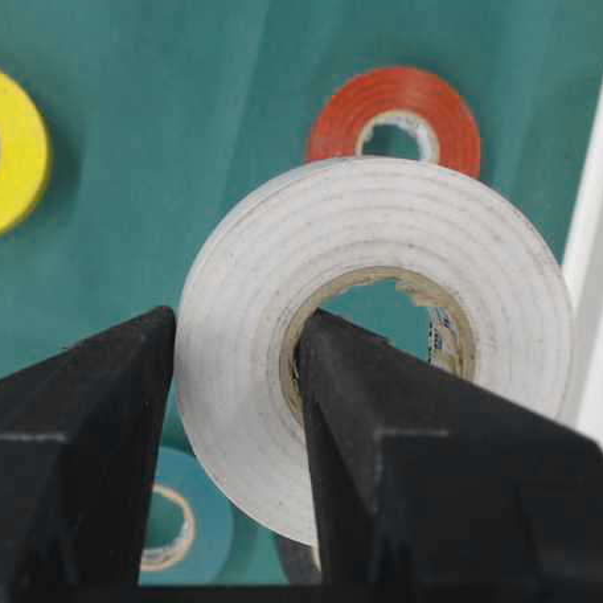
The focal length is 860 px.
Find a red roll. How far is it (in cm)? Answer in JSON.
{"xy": [410, 99], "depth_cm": 36.1}
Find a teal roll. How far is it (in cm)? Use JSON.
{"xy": [196, 556], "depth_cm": 37.5}
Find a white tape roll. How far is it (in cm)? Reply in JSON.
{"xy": [336, 225], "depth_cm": 15.0}
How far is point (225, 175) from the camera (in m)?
0.375
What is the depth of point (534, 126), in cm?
38.5
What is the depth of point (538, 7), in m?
0.381
